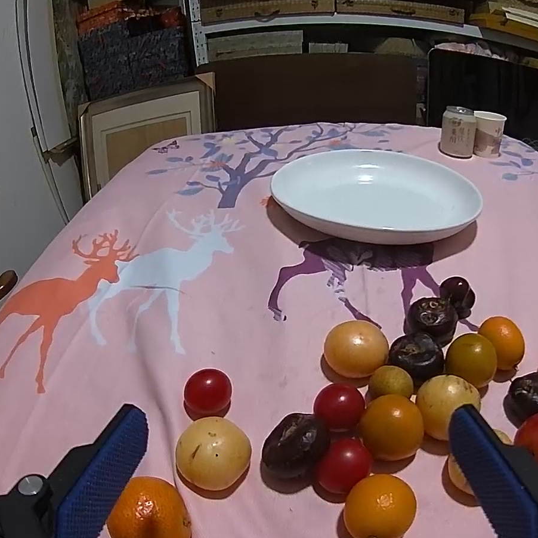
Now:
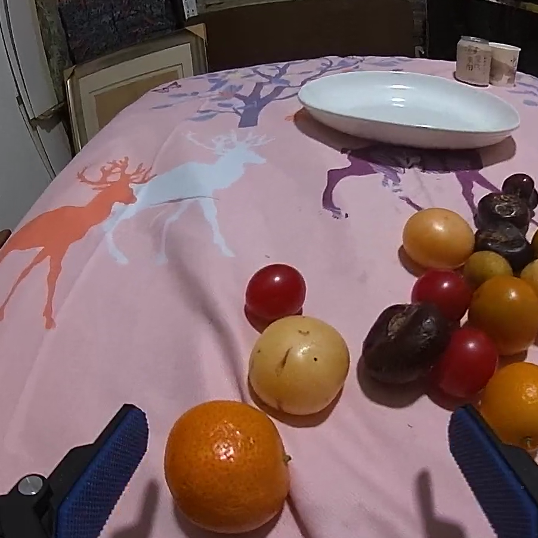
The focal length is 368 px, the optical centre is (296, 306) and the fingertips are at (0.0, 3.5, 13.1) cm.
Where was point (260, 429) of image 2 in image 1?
[167, 501]
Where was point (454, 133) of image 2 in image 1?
[402, 233]
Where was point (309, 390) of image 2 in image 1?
[211, 476]
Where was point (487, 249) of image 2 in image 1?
[394, 363]
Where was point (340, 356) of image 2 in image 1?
[237, 454]
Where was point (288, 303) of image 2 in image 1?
[215, 402]
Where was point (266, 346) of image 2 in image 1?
[185, 440]
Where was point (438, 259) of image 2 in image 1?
[350, 369]
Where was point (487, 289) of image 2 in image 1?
[376, 406]
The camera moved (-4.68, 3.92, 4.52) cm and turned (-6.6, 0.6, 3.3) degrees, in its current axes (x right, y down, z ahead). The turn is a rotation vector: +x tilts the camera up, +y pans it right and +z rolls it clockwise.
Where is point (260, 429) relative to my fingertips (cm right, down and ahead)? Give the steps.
Same point in image 1: (167, 501)
Lens distortion: too large to triangulate
Depth: about 11.1 cm
Right of the camera: about -1.1 cm
Down from the camera: about 3.9 cm
From the fingertips = (right, down, depth) - fingertips = (-1.1, 3.9, 11.1) - (0.0, 3.5, 13.1) = (-1.1, 0.4, -2.0) cm
Is that point where the fingertips would close? yes
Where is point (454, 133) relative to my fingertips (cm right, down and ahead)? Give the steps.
Same point in image 1: (402, 233)
Lens distortion: too large to triangulate
Depth: about 27.0 cm
Right of the camera: about 13.6 cm
Down from the camera: about -14.9 cm
From the fingertips = (right, down, depth) - fingertips = (13.6, -14.9, 27.0) - (0.0, 3.5, 13.1) = (13.6, -18.4, 13.9) cm
Is that point where the fingertips would close? no
